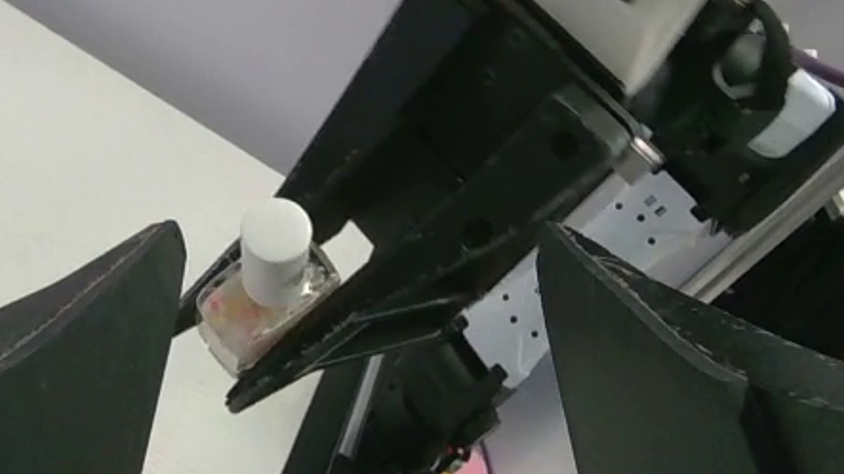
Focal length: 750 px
Looking at this photo, which direction (right or left) should the gripper shift to line up with the white cap at pixel 275,231?
Answer: Left.
Keeping the small bottle still, would the gripper need to go left to be in line with it? Answer yes or no.
Answer: Yes.
Moving the gripper 2 cm ahead, are its fingertips carried past the white cap at pixel 275,231? Answer yes or no.
Answer: Yes.
